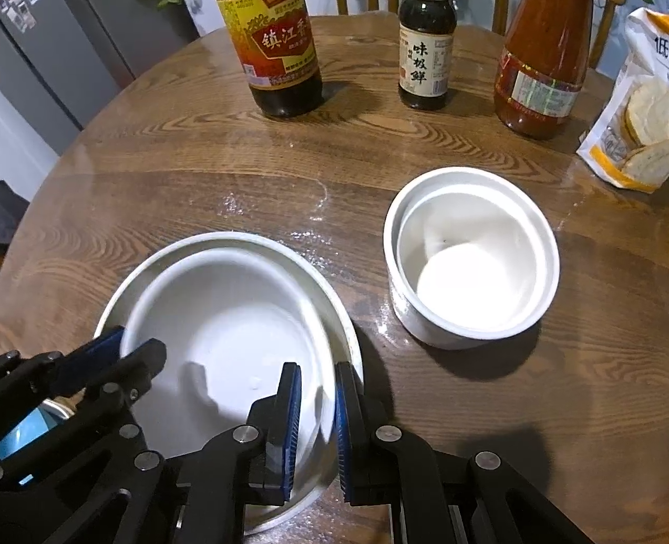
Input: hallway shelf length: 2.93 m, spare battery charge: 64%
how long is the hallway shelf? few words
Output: 2.93 m
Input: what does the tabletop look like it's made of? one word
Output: Wood
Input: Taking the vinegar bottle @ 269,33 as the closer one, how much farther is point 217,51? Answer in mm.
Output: 175 mm
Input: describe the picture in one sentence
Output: Black gripper jaws are at a white bowl nested in a larger one on a round brown table, with a white cup-like container, three bottles and a snack bag nearby.
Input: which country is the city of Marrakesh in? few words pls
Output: Morocco
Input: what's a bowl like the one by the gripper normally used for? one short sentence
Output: It's normally used for holding or serving food.
